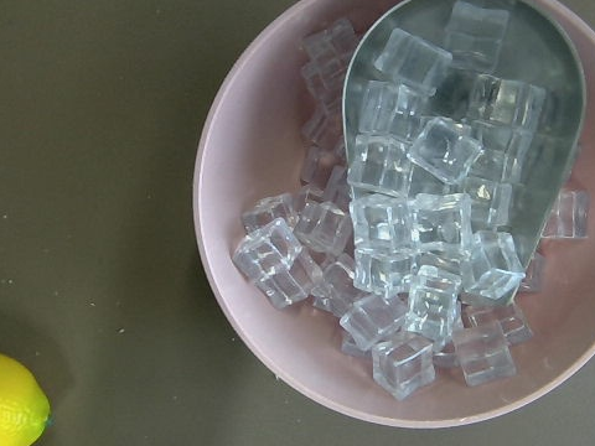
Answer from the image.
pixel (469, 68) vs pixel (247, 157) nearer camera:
Pixel (469, 68).
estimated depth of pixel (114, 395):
36.6 centimeters.
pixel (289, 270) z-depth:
28.8 centimeters.
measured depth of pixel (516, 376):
26.6 centimeters.
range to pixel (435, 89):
25.4 centimeters.
